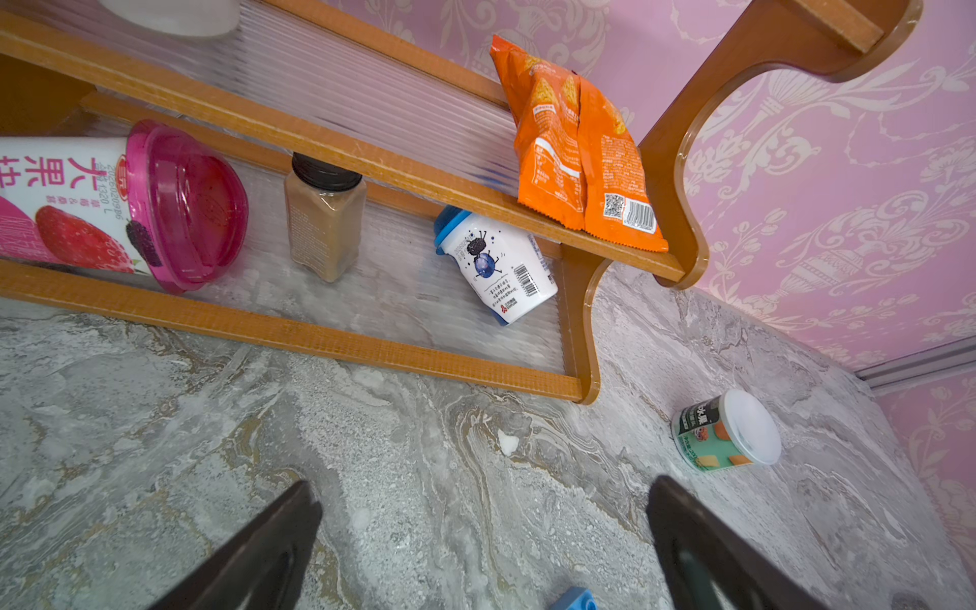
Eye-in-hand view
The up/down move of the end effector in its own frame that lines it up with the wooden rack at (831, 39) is 12.1 centimeters up.
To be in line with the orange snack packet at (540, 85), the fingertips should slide 3.6 centimeters to the right.
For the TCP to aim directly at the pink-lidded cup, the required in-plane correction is 19.3 centimeters to the left and 4.7 centimeters up.
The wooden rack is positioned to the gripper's right.
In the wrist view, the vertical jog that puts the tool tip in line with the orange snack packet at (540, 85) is 10.4 centimeters up.
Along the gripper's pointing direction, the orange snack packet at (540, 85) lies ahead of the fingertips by 18.8 centimeters.
